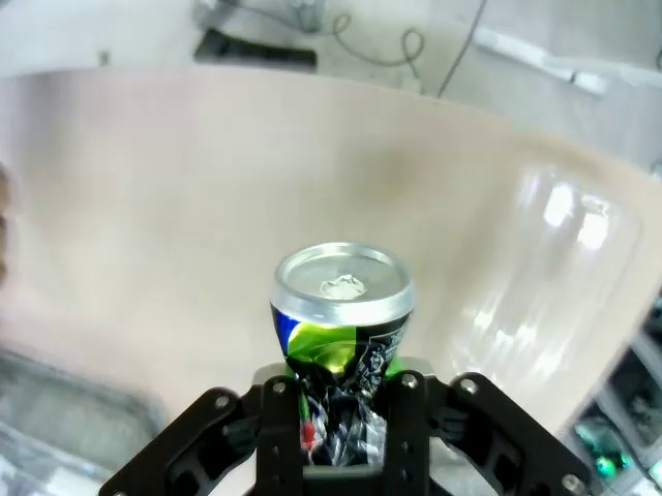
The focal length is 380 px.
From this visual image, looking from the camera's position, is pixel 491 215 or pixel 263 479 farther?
pixel 491 215

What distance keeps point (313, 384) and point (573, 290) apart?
0.225m

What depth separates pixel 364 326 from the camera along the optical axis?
0.107 metres

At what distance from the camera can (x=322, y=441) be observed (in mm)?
110

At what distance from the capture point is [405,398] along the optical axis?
103mm

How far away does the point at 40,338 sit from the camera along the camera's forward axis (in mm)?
362

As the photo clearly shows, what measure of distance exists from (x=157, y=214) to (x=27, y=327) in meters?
0.290

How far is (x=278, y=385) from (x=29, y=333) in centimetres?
44.0

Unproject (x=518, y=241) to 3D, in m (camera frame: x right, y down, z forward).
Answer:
(0.129, -0.012, 0.229)

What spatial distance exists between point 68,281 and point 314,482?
33.2 centimetres

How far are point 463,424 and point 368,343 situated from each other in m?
0.038

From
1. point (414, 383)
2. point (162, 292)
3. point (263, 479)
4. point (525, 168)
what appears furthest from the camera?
point (162, 292)

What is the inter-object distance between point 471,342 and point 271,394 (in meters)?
0.202

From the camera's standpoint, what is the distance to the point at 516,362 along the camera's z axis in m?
0.266

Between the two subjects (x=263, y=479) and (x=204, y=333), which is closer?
(x=263, y=479)

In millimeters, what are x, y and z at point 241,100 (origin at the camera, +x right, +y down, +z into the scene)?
(-51, -96, 213)

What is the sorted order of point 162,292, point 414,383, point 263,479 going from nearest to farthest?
point 263,479
point 414,383
point 162,292

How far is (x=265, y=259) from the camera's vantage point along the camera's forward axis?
26.2 centimetres

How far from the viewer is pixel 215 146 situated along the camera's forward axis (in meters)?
0.229

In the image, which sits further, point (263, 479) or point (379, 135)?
point (379, 135)

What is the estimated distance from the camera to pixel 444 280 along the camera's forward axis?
0.245m

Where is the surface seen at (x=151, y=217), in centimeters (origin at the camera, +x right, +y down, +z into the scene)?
(-12.9, -3.1, 26.0)

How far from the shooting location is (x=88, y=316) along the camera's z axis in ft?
1.053
